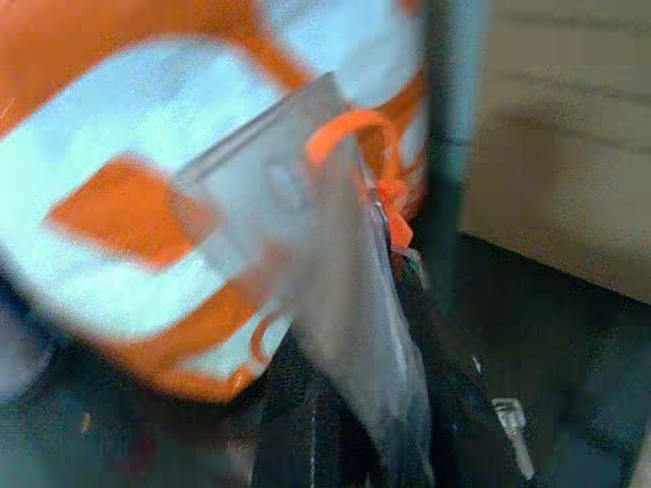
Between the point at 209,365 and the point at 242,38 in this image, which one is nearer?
the point at 242,38

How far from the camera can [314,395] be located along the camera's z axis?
0.205 feet

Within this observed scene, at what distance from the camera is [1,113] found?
17.3 centimetres

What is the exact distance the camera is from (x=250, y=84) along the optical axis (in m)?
0.20

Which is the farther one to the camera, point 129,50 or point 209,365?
point 209,365

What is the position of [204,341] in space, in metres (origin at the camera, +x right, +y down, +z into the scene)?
(-0.086, 0.067, 0.287)

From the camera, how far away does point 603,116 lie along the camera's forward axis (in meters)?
0.29

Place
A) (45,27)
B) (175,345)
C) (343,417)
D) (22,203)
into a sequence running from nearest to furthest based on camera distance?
(343,417) < (45,27) < (22,203) < (175,345)

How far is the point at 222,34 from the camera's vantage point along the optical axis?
183 mm

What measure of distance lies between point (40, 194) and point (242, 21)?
12.4 cm

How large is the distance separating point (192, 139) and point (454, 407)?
0.18m

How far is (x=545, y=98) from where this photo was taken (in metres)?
0.31

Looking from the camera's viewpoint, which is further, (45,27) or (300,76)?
(300,76)

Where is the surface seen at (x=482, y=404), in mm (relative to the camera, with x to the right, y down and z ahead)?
(24, 25, 63)

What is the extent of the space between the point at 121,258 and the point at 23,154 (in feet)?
0.22

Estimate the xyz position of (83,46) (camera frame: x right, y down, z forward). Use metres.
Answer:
(-0.100, -0.081, 0.167)

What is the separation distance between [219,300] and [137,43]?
0.509 ft

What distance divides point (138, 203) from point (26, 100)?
6.3 centimetres

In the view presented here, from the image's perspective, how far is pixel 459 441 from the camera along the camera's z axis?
2.29 inches

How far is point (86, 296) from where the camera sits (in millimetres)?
230

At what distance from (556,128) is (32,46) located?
331 millimetres

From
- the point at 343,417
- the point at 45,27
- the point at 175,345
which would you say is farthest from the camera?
the point at 175,345

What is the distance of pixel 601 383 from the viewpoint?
29.9cm
